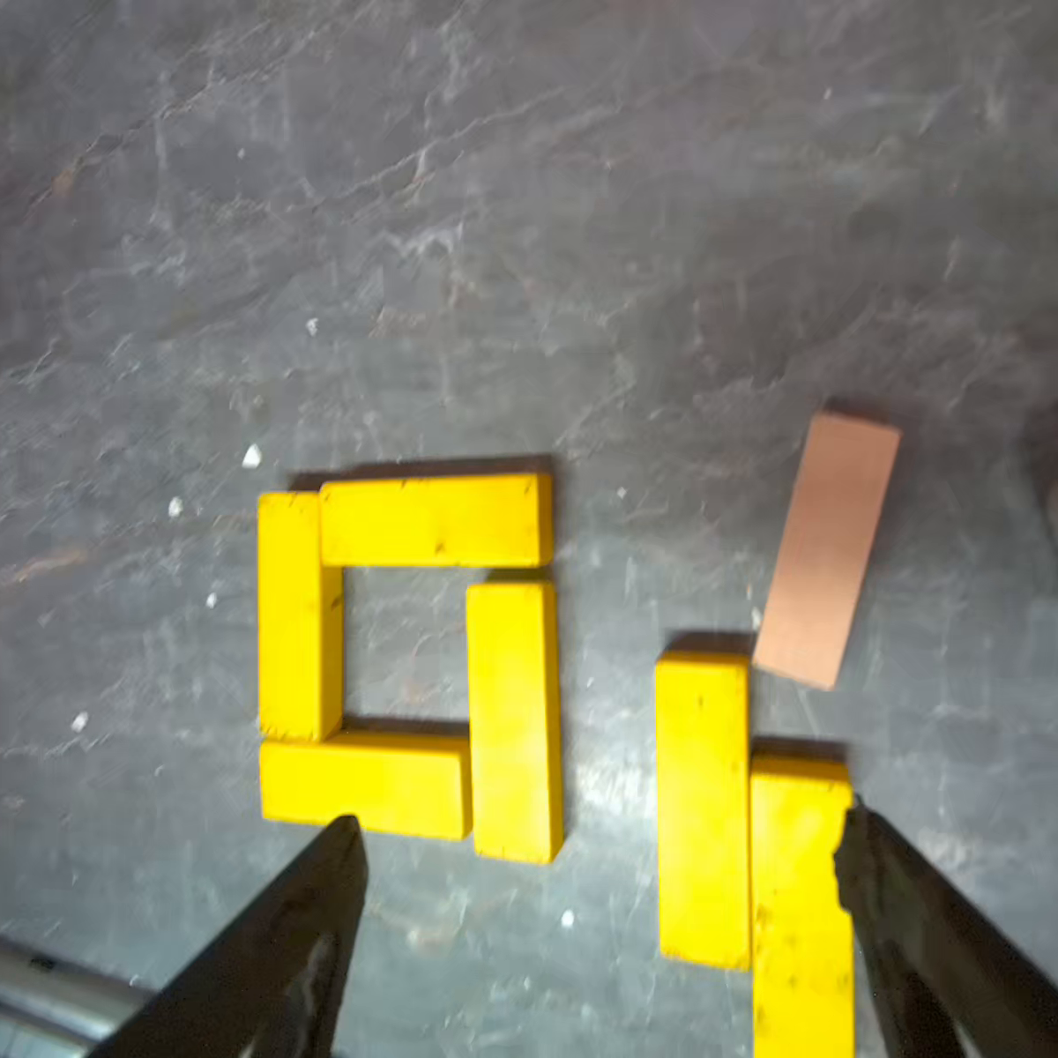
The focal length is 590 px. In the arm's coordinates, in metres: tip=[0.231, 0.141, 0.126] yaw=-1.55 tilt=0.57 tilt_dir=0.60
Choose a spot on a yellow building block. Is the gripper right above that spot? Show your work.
Yellow building block: pixel (699, 681)
Going straight down, the gripper lands at: (706, 689)
Error right in the picture: about -0.002 m
Error up in the picture: about 0.002 m
Picture right, in the arm's axes = (cos(yaw), sin(yaw)) = (cos(-1.55), sin(-1.55)) = (0.021, -1.000)
Picture up, in the arm's axes = (-sin(yaw), cos(yaw)) = (1.000, 0.021)
Move = error right * picture right + error up * picture up = -0.002 * (0.021, -1.000) + 0.002 * (1.000, 0.021) = (0.002, 0.002) m
Target = tip + move = (0.231, 0.141) + (0.002, 0.002) = (0.233, 0.143) m
Distance to move = sqrt(0.002^2 + 0.002^2) = 0.003 m
Lined up (within 0.02 m)? 0.003 < 0.02, so yes
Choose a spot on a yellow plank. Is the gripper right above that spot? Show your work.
Yellow plank: pixel (300, 589)
Going straight down, the gripper lands at: (706, 689)
Error right in the picture: about -0.160 m
Error up in the picture: about 0.023 m
Picture right, in the arm's axes = (cos(yaw), sin(yaw)) = (cos(-1.55), sin(-1.55)) = (0.021, -1.000)
Picture up, in the arm's axes = (-sin(yaw), cos(yaw)) = (1.000, 0.021)
Move = error right * picture right + error up * picture up = -0.160 * (0.021, -1.000) + 0.023 * (1.000, 0.021) = (0.020, 0.160) m
Target = tip + move = (0.231, 0.141) + (0.020, 0.160) = (0.251, 0.301) m
Distance to move = sqrt(0.020^2 + 0.160^2) = 0.161 m
Lined up (within 0.02 m)? 0.161 >= 0.02, so no
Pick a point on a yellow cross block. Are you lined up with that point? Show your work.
Yellow cross block: pixel (511, 611)
Going straight down, the gripper lands at: (706, 689)
Error right in the picture: about -0.068 m
Error up in the picture: about 0.020 m
Picture right, in the arm's axes = (cos(yaw), sin(yaw)) = (cos(-1.55), sin(-1.55)) = (0.021, -1.000)
Picture up, in the arm's axes = (-sin(yaw), cos(yaw)) = (1.000, 0.021)
Move = error right * picture right + error up * picture up = -0.068 * (0.021, -1.000) + 0.020 * (1.000, 0.021) = (0.019, 0.068) m
Target = tip + move = (0.231, 0.141) + (0.019, 0.068) = (0.250, 0.209) m
Distance to move = sqrt(0.019^2 + 0.068^2) = 0.071 m
Lined up (within 0.02 m)? 0.071 >= 0.02, so no
